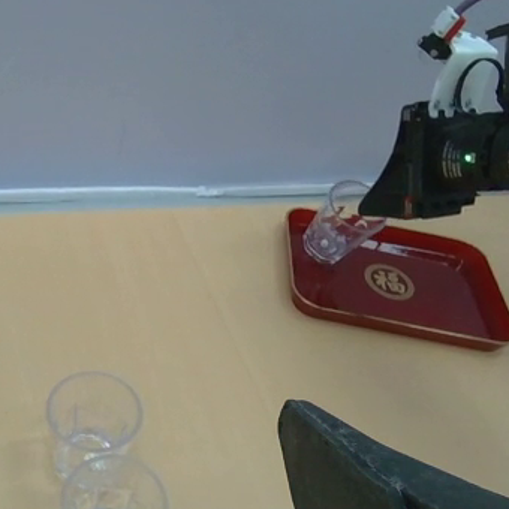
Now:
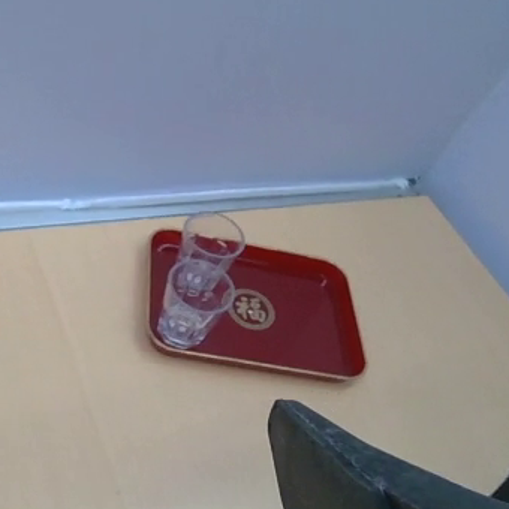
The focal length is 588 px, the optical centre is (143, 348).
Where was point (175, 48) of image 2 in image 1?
[316, 30]
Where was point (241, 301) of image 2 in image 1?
[379, 274]
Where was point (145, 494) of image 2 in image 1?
hidden
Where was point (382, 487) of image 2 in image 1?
on the gripper
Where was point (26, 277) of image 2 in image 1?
[171, 247]
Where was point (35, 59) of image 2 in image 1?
[190, 40]
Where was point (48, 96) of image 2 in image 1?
[198, 78]
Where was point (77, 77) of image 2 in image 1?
[225, 58]
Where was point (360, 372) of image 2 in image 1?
out of view
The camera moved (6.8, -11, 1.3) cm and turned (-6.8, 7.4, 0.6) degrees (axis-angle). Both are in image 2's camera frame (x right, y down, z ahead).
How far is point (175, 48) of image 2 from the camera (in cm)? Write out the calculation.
Match in image 1: (316, 30)
Lens distortion: small
With the camera's turn undone = (316, 30) rotated by (6.8, -7.4, -0.6) degrees = (242, -57)
Disparity in y = -57 - 48 = -105 px
Pixels from centre = -57 - 348 = -405 px
Depth = (focal length * move down - pixels from centre * move ahead) / disparity = (588 * (-11) - (-405) * 1.3) / (-105) = (-6468 - (-526.5)) / (-105) = -5941.5 / (-105) = 56.6 cm
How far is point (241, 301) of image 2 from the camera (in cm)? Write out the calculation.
Match in image 1: (379, 274)
Lens distortion: small
With the camera's turn undone = (379, 274) rotated by (6.8, -7.4, -0.6) degrees = (298, 204)
Disparity in y = 204 - 301 = -97 px
Pixels from centre = 204 - 348 = -144 px
Depth = (focal length * move down - pixels from centre * move ahead) / disparity = (588 * (-11) - (-144) * 1.3) / (-97) = (-6468 - (-187.2)) / (-97) = -6280.8 / (-97) = 64.8 cm
